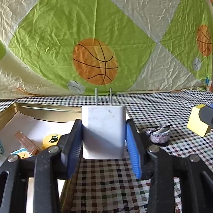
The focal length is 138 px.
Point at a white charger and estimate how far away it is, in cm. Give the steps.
Location: (103, 130)
Edge pixels: (82, 123), (125, 123)
Size in pixels = 125 − 82 = 43 px
Physical size ≈ 3.5 cm
Distance from the camera = focal length × physical size / size in pixels = 138 × 3.5 / 43 = 11.2 cm
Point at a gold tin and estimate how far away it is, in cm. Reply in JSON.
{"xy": [35, 108], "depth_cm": 31.1}
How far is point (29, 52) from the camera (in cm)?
39.8
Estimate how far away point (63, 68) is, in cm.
43.7
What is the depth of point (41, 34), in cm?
38.6
